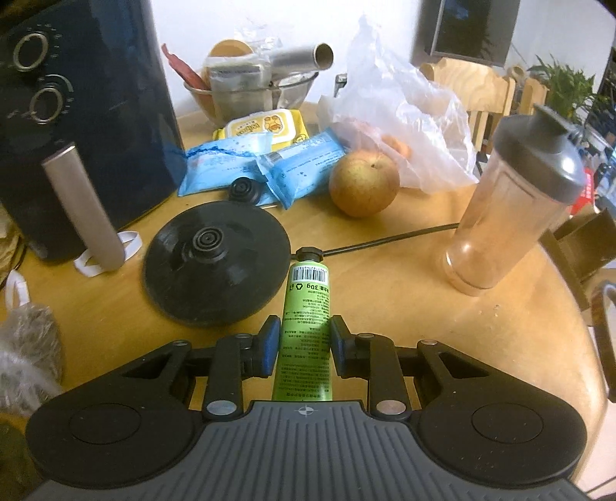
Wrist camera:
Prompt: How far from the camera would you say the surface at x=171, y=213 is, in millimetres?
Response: 288 mm

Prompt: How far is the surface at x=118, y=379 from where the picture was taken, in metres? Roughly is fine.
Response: 0.06 m

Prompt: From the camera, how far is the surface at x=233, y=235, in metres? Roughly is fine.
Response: 0.24 m

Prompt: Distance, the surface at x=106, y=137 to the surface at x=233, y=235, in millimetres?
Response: 151 mm

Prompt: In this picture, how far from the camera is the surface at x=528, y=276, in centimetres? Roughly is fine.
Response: 26 cm

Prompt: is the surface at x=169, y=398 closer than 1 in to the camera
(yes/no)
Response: no

